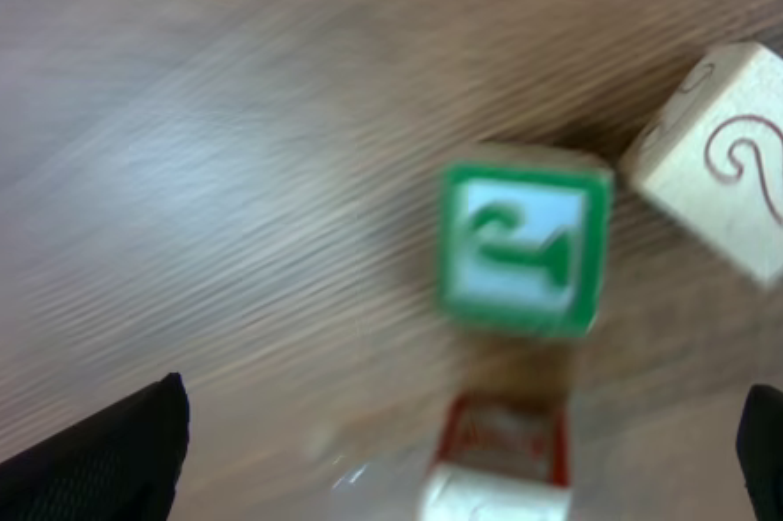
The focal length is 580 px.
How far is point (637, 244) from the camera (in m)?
0.130
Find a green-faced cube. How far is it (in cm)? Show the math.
Position in the image: (529, 193)
Endpoints: (440, 230), (605, 249)
Apparent size = sqrt((605 - 440)^2 + (249 - 230)^2) = 166 px
Actual size: about 3.0 cm
Distance from the camera = focal length * actual size / apparent size = 580 * 3.0 / 166 = 10.5 cm
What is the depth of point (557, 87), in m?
0.126
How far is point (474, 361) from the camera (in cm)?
14.3
